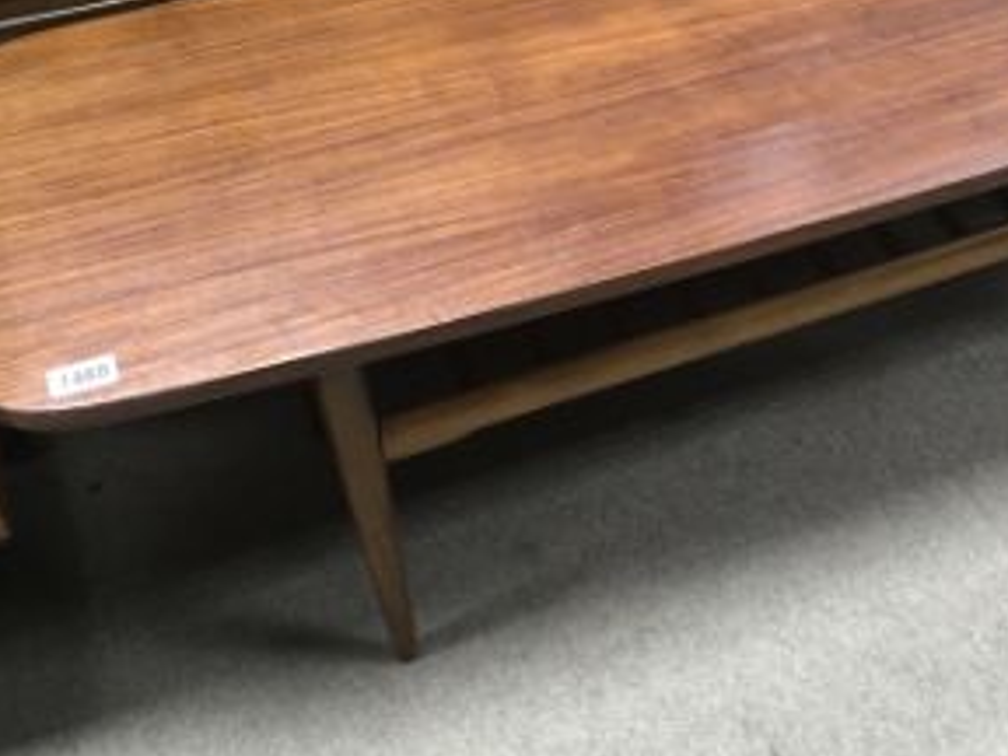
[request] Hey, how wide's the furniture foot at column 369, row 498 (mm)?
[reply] 42 millimetres
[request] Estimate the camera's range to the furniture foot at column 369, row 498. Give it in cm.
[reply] 196.9 centimetres
